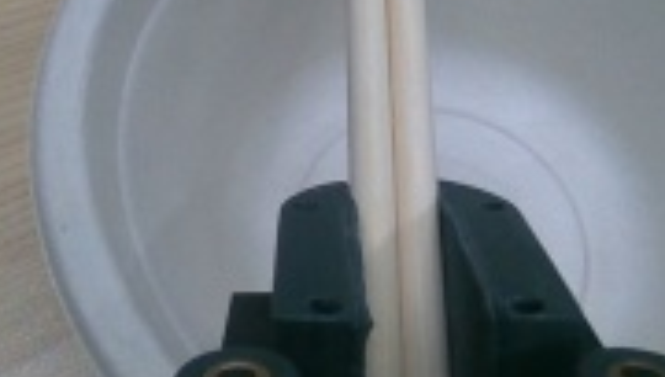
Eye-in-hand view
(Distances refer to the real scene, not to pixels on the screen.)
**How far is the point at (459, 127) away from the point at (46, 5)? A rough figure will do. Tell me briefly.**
Approximately 4 in.

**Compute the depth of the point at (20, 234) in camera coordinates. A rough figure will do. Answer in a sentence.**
The point at (20, 234) sits about 6 in away.

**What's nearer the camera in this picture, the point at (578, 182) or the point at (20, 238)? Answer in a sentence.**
The point at (20, 238) is closest.

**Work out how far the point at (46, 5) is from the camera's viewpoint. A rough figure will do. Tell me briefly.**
Estimated at 7 in.

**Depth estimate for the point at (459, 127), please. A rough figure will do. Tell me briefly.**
About 7 in.

